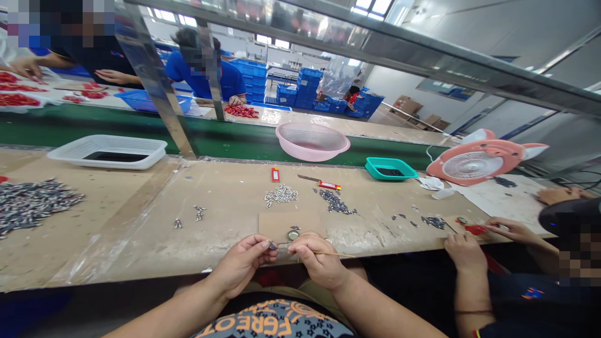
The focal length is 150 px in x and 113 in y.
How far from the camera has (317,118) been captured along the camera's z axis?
115.4 centimetres

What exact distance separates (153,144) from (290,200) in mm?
510

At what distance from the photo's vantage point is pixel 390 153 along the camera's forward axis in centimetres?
88.9

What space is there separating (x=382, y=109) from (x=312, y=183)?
5394 mm

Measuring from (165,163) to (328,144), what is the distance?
649 millimetres

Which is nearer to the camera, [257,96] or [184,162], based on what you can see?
[184,162]

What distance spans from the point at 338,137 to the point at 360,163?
0.659ft

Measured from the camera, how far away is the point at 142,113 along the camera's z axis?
71.8cm

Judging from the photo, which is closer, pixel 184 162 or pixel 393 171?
pixel 184 162

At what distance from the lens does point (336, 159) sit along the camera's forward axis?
0.71 metres

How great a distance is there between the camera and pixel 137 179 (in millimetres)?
431

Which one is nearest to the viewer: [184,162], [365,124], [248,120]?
[184,162]

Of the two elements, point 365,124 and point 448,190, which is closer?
point 448,190

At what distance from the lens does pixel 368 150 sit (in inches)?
33.95

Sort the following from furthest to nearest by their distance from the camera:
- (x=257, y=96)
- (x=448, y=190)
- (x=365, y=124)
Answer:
1. (x=257, y=96)
2. (x=365, y=124)
3. (x=448, y=190)

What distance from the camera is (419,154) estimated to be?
0.98 m

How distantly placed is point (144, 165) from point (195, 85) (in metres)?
1.02

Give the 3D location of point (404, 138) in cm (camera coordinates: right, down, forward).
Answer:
(85.9, -36.1, 117.1)

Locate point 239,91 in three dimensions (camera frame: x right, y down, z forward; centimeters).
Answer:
(-42.3, -80.4, 109.2)

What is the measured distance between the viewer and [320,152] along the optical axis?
0.62 meters

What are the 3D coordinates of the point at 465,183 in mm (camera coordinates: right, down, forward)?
(855, 76, 745)

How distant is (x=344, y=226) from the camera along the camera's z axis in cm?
43.1

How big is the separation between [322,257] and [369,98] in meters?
4.07
